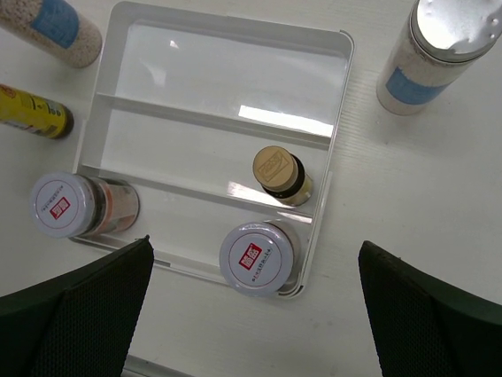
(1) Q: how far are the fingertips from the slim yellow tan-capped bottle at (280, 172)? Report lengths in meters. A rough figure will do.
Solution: The distance separating the slim yellow tan-capped bottle at (280, 172) from the fingertips is 0.09 meters.
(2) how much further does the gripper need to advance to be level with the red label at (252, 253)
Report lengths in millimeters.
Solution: The axial distance from the jaws to the red label at (252, 253) is 70 millimeters.
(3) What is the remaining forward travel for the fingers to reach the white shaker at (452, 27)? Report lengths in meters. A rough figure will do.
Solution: The along-axis distance from the fingertips to the white shaker at (452, 27) works out to 0.15 meters.
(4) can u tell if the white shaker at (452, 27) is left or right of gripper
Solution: Relative to my fingers, the white shaker at (452, 27) is on my right.
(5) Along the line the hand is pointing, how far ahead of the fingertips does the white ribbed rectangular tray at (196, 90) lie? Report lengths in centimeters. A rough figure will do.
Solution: The remaining forward travel before the fingers are even with the white ribbed rectangular tray at (196, 90) is 27 centimeters.
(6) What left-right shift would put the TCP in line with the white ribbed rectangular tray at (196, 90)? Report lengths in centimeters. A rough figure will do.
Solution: Relative to the jaws, the side-to-side position of the white ribbed rectangular tray at (196, 90) is 8 centimeters to the left.
